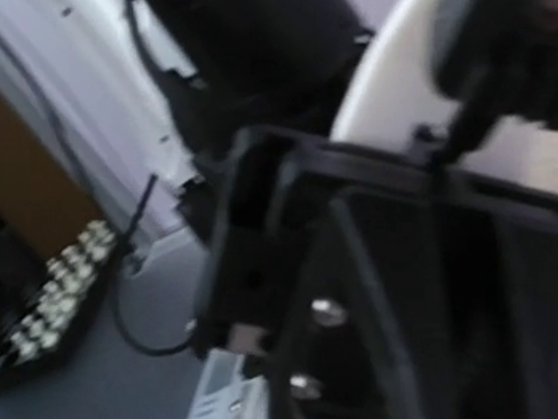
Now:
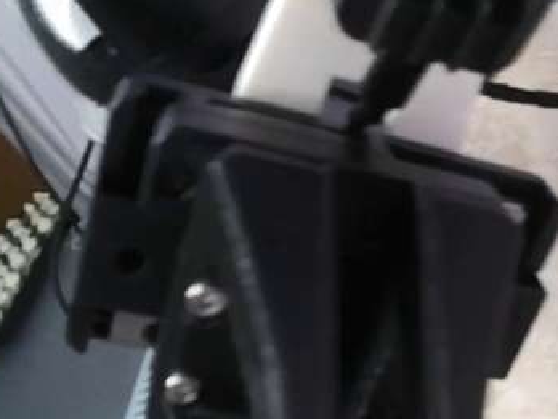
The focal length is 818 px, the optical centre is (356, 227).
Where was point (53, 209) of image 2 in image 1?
[108, 238]
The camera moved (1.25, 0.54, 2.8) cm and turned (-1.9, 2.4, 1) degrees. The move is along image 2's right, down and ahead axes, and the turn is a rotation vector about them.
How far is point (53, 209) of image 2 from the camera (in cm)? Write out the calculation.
Same point in image 1: (108, 238)
Lens distortion: too large to triangulate
Depth by eye ≈ 93.2 cm
